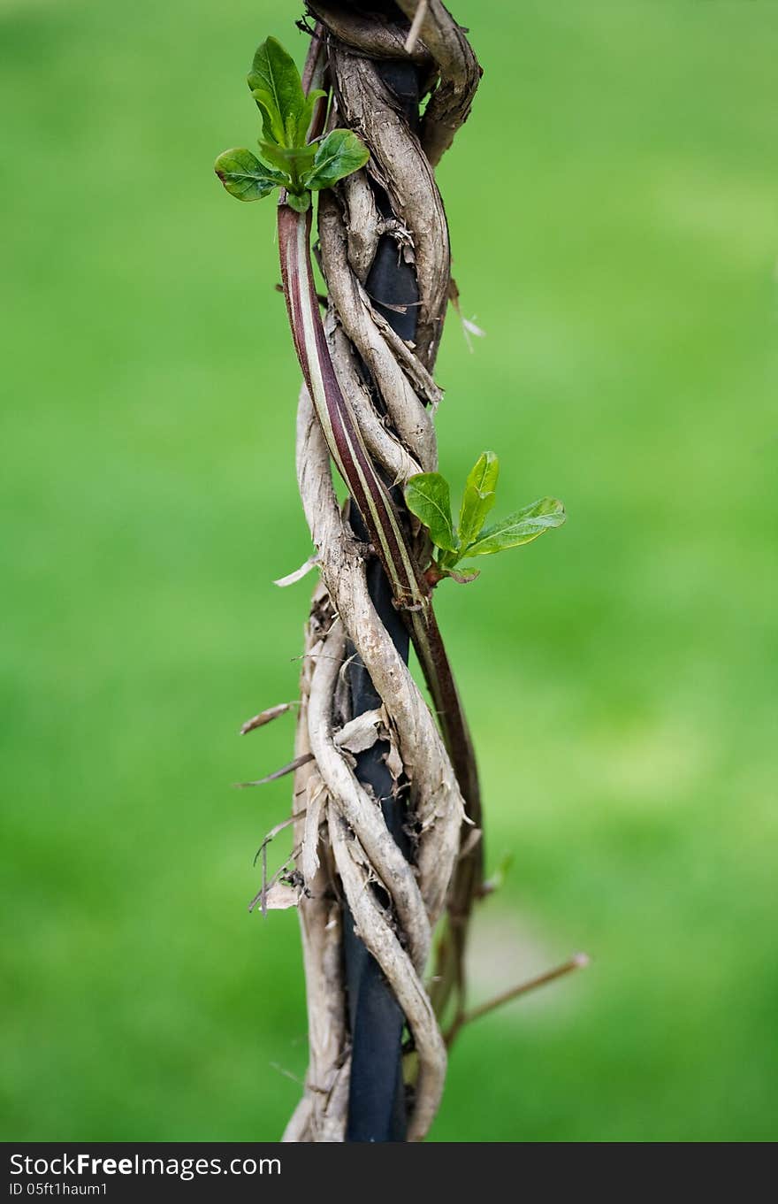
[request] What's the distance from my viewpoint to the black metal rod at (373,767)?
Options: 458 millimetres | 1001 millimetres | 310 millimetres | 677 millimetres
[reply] 458 millimetres
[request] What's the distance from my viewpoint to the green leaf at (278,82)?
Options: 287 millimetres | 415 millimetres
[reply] 415 millimetres
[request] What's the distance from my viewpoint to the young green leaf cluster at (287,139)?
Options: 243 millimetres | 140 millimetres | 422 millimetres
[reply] 422 millimetres
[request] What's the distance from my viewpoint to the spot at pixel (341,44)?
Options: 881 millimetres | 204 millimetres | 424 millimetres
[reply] 424 millimetres
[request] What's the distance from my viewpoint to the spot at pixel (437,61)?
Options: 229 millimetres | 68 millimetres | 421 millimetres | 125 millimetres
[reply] 421 millimetres
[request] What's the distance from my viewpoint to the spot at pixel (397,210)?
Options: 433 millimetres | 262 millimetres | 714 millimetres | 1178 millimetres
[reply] 433 millimetres
